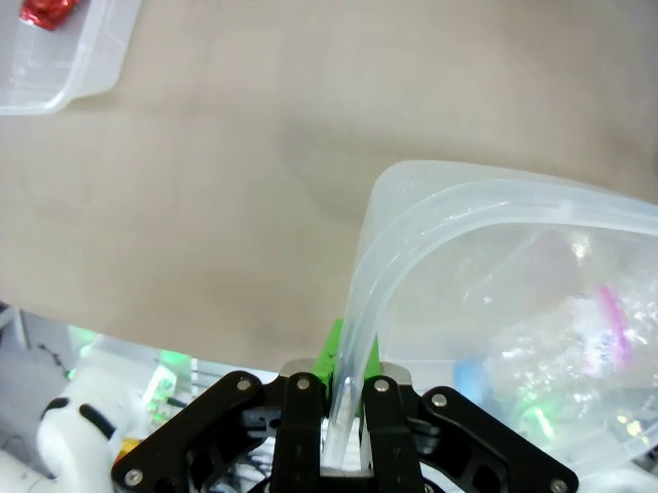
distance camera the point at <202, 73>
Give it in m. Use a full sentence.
The point at <202, 73> is at a depth of 0.298 m.
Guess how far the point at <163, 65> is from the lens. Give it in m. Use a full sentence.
The distance between the lens and the point at <163, 65> is 0.293 m.
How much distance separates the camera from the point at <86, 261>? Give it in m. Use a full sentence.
The range from the camera to the point at <86, 261> is 0.353 m.
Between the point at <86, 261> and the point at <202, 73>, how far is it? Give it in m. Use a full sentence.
As the crow flies, the point at <202, 73> to the point at <86, 261> is 0.237 m.
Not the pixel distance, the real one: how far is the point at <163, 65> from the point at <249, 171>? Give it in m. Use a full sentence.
distance from the point at <163, 65> to the point at <249, 171> is roughly 0.133 m
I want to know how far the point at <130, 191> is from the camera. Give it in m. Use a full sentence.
The z-distance from the camera to the point at <130, 191> is 0.331 m.
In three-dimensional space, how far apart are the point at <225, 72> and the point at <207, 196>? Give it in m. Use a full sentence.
Between the point at <225, 72> and the point at <207, 196>, the distance is 0.117 m.
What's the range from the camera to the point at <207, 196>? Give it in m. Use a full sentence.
The point at <207, 196> appears at a camera distance of 0.335 m.
